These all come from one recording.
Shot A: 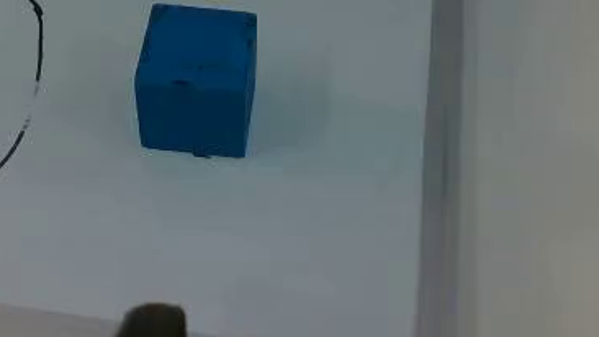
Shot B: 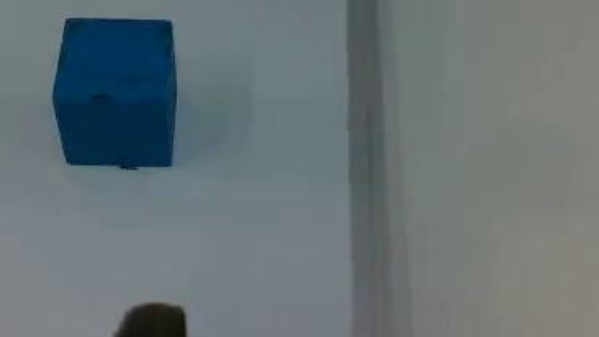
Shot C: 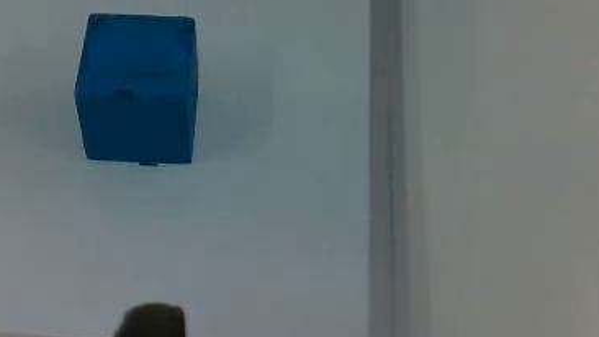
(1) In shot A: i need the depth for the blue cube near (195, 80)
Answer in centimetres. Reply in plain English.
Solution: Estimated at 43.0 cm.
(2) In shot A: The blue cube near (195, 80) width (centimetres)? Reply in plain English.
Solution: 5.2 cm wide.
